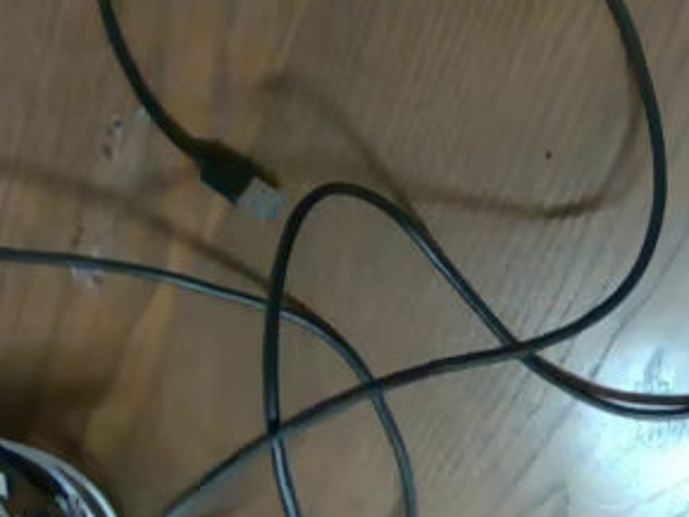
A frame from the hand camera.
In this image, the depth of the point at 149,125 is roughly 13 inches.
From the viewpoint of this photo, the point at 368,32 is 11 inches away.
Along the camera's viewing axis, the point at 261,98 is 12 inches out.
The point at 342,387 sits 13 inches from the camera.
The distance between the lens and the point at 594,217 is 11 inches.
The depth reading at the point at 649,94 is 11 inches.
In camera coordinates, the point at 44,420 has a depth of 15 inches.
